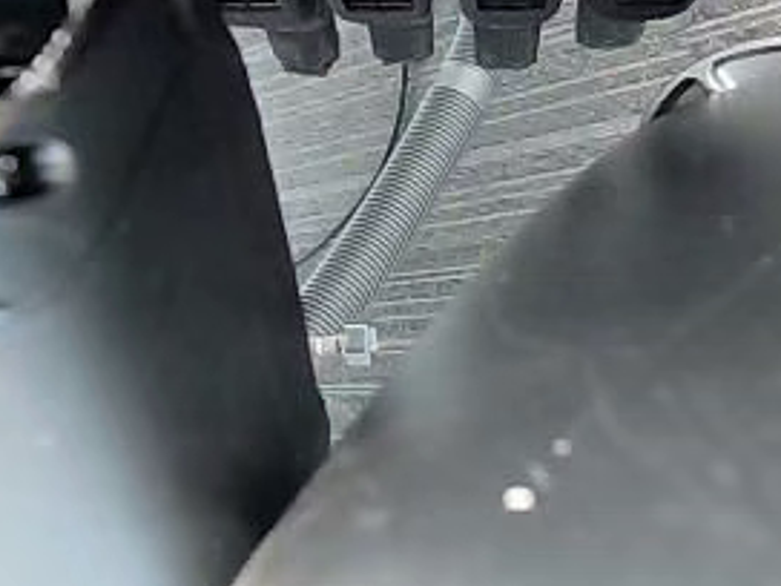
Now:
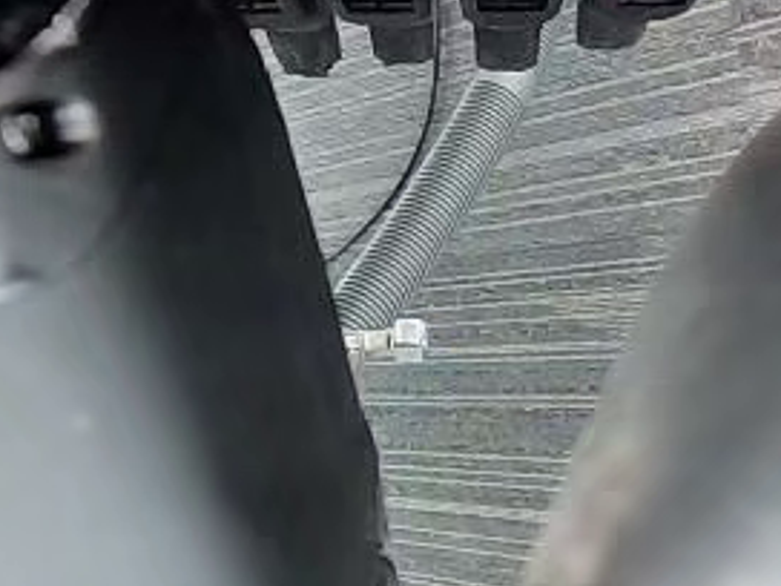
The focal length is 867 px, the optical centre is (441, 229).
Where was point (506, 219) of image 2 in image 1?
[475, 214]
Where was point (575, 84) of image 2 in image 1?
[537, 83]
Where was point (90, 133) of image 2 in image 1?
moved
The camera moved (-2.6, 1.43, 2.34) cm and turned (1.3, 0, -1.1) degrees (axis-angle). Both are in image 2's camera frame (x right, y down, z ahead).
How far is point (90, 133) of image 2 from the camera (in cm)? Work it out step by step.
In image 1: it moved, so can't triangulate
Depth by eye ≈ 4.9 cm
